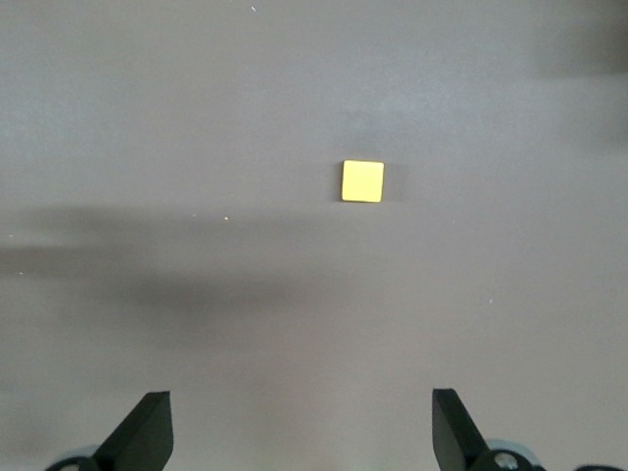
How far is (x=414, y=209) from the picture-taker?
1.972 ft

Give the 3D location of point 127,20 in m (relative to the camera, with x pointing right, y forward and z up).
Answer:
(-0.240, 0.577, 0.278)

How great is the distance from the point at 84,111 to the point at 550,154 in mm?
626

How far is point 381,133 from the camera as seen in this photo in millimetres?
585

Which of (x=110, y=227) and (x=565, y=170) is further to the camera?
(x=110, y=227)

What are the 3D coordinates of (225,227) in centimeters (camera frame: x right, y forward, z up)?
(-12.3, 62.3, 1.1)

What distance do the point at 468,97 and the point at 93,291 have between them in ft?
1.932

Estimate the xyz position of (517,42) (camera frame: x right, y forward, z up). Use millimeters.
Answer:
(259, 551, 245)

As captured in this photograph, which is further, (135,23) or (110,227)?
(110,227)

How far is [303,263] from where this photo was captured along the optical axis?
626 mm

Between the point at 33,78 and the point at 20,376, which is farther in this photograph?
the point at 20,376

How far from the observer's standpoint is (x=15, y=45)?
0.593 metres

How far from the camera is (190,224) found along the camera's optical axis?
0.625 m

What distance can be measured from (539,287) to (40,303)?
2.367 feet

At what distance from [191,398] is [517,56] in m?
0.663

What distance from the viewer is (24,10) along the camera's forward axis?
58.3 centimetres

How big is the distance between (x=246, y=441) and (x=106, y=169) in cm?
45.4

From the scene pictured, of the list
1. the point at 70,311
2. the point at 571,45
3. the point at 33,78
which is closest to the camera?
the point at 571,45

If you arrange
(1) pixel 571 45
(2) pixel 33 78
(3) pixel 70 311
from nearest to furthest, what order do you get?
(1) pixel 571 45 → (2) pixel 33 78 → (3) pixel 70 311

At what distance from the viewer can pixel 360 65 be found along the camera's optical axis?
570 millimetres

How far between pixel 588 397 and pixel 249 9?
0.724 meters

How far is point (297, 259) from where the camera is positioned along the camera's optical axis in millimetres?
626

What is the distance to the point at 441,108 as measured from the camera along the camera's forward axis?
57.3 cm
